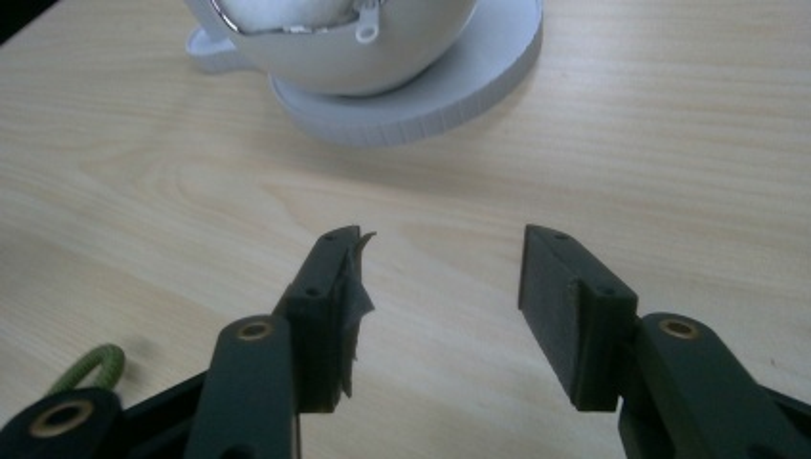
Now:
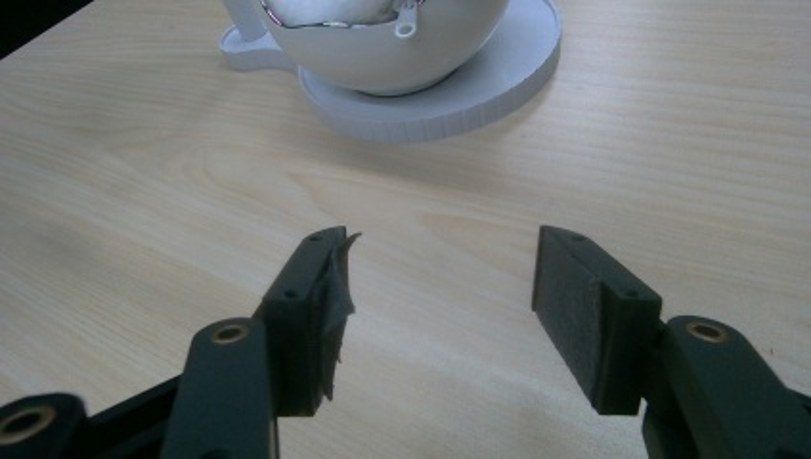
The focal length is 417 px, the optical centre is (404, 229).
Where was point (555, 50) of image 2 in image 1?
[537, 36]
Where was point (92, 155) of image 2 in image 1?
[63, 175]
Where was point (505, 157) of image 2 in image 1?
[488, 157]
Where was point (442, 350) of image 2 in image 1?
[428, 373]
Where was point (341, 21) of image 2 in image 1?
[300, 26]
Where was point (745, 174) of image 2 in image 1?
[741, 164]
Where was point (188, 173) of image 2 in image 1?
[161, 189]
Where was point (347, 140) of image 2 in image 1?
[323, 146]
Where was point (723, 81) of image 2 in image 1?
[717, 59]
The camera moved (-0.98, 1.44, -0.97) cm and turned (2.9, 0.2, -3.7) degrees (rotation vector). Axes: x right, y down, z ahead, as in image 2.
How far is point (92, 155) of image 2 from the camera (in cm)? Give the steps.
Same point in image 1: (63, 175)
Lens distortion: small
With the camera's turn undone = (63, 175) rotated by (-2.9, -0.2, 3.7) degrees = (66, 174)
Parallax in x = 66 - 92 = -26 px
Pixels from centre = 66 - 404 = -338 px
Depth = (focal length · move right - pixels from centre · move ahead) / parallax = (417 · (-0.98) - (-338) · (-0.97)) / (-26) = (-408.66 - 327.86) / (-26) = -736.52 / (-26) = 28.3 cm
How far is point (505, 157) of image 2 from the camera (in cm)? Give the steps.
Same point in image 1: (488, 157)
Lens distortion: small
With the camera's turn undone = (488, 157) rotated by (-2.9, -0.2, 3.7) degrees = (490, 184)
Parallax in y = 184 - 157 = 27 px
Pixels from centre = 184 - 229 = -45 px
Depth = (focal length · move down - pixels from centre · move ahead) / parallax = (417 · 1.44 - (-45) · (-0.97)) / 27 = (600.48 - 43.65) / 27 = 556.83 / 27 = 20.6 cm
